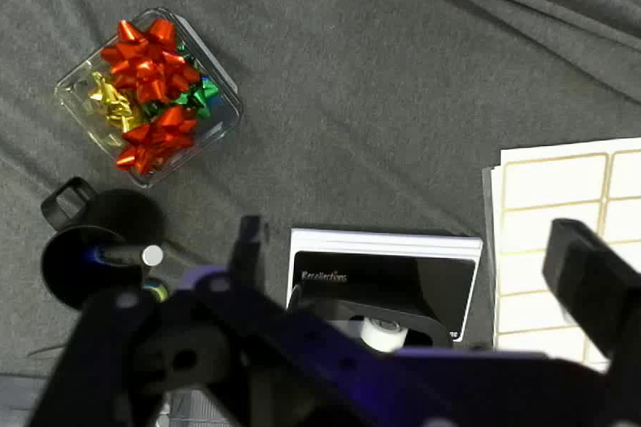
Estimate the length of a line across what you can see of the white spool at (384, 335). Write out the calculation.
Physical size ≈ 4.2 cm
Edge pixels: (361, 332), (405, 339)
Size in pixels = √((405 - 361)² + (339 - 332)²) = 45 px
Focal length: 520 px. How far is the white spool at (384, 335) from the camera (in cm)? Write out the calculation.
Depth = focal length · physical size / size in pixels = 520 · 4.2 / 45 = 48.5 cm
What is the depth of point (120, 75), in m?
0.451
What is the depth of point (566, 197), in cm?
53.2
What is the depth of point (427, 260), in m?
0.545
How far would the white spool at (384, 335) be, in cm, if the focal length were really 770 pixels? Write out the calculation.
Depth = focal length · physical size / size in pixels = 770 · 4.2 / 45 = 71.9 cm
